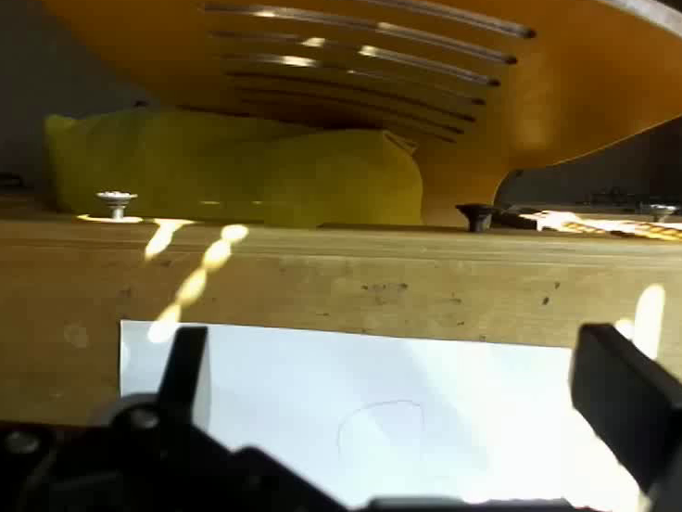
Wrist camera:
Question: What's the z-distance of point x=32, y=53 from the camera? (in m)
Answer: 1.141 m

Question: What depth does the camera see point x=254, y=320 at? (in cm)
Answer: 41.7 cm

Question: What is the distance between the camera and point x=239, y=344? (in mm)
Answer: 419 mm

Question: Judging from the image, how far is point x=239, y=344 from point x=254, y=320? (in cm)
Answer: 1.8 cm

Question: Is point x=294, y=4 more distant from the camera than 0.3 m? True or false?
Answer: True

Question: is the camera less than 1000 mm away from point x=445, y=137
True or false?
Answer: True

